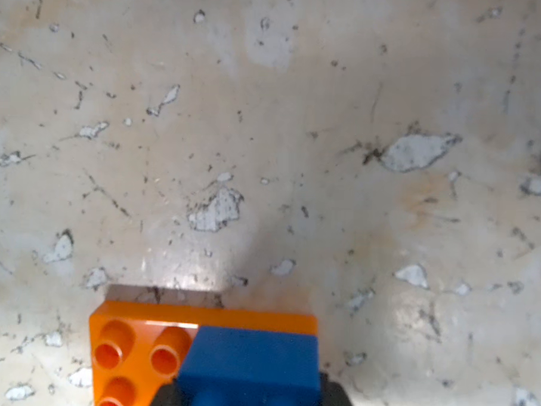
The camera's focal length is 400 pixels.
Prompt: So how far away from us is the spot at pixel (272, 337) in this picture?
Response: 3.8 inches

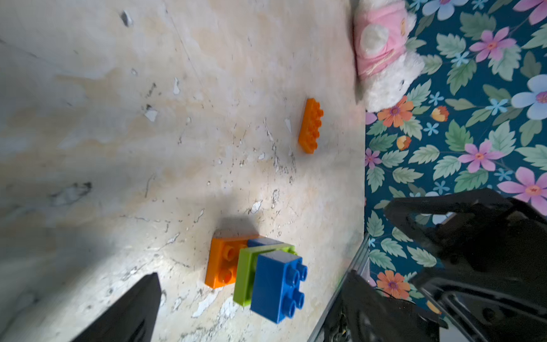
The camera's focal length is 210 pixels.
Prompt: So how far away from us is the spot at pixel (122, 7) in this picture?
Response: 3.9 inches

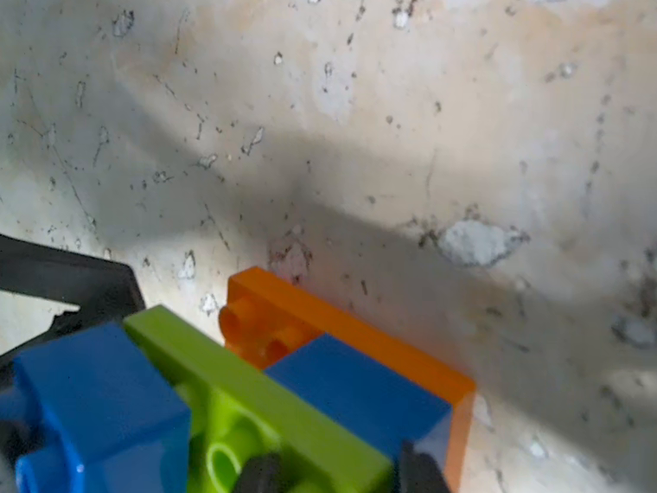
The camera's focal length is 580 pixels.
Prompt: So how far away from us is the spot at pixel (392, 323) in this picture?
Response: 5.0 inches

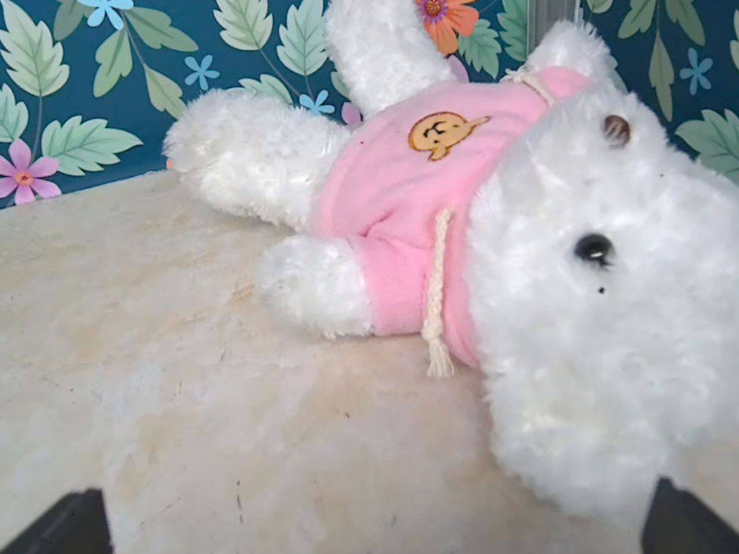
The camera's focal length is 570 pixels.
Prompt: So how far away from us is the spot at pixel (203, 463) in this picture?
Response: 10.1 inches

